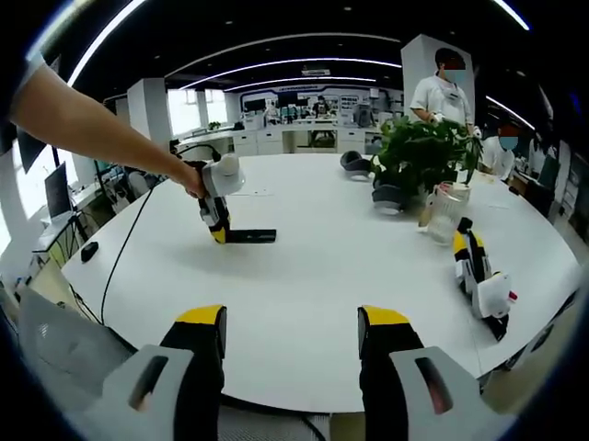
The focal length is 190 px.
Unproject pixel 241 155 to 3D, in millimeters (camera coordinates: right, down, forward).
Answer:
(-753, -955, 2653)

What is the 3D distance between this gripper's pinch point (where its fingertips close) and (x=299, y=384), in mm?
156

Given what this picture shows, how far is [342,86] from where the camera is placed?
4249 millimetres

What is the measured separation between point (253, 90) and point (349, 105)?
2746mm

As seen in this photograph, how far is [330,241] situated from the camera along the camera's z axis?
0.421m

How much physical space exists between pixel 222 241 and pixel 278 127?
2.586 metres

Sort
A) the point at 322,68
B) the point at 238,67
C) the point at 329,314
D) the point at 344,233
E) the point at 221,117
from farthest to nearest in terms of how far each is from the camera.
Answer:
the point at 221,117
the point at 322,68
the point at 238,67
the point at 344,233
the point at 329,314

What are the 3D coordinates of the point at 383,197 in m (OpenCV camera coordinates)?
(0.241, -0.062, 0.480)

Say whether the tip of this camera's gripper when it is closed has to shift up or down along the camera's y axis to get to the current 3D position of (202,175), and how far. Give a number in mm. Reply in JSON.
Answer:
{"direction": "up", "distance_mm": 143}

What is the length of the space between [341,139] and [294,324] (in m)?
2.489

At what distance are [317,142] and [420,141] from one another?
3.452m

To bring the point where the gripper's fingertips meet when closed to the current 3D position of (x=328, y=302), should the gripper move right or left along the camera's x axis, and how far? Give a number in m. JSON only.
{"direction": "right", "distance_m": 0.044}

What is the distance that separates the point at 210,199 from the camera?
14.01 inches

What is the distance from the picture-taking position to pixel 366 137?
2.260 meters

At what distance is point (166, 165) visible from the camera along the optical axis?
28.8 centimetres

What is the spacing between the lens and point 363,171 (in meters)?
0.705

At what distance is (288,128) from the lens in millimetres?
2528

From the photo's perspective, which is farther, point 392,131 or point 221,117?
point 221,117

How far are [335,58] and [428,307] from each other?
453.5cm

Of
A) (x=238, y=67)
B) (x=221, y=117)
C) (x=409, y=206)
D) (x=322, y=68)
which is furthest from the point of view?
(x=221, y=117)

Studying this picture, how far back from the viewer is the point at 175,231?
0.494 m

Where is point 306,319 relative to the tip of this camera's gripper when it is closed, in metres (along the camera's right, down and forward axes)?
(0.008, 0.092, 0.137)

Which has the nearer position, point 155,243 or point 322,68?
point 155,243

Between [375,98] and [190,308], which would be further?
[375,98]

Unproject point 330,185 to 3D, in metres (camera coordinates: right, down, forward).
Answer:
(0.136, -0.131, 0.688)

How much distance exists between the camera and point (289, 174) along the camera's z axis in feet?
2.701

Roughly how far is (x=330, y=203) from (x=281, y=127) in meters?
2.433
